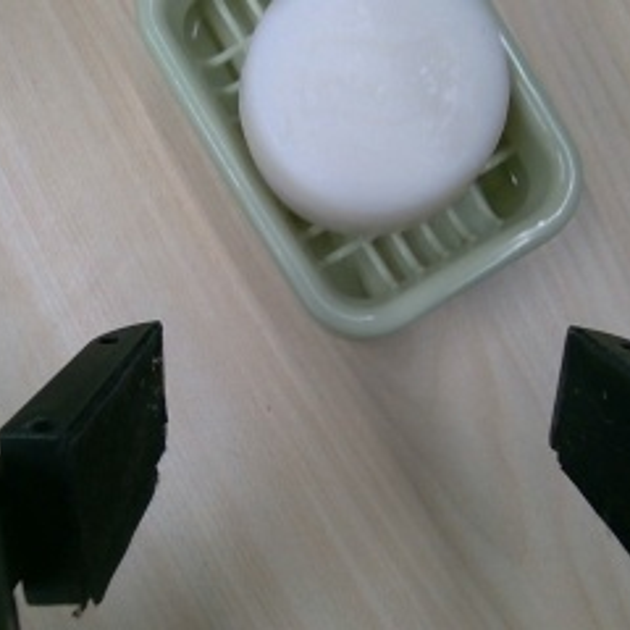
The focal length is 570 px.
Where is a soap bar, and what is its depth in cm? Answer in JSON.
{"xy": [376, 80], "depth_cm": 13.0}
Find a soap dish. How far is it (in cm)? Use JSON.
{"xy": [368, 282], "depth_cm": 17.7}
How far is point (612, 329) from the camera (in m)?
0.18
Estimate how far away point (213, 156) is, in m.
0.15
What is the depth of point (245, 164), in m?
0.15
